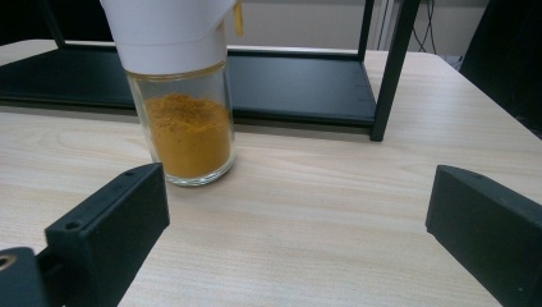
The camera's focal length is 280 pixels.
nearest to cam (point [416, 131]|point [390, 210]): point [390, 210]
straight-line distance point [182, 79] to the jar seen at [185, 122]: 2.4 cm
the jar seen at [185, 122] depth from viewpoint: 15.5 cm
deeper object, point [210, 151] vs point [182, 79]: point [210, 151]
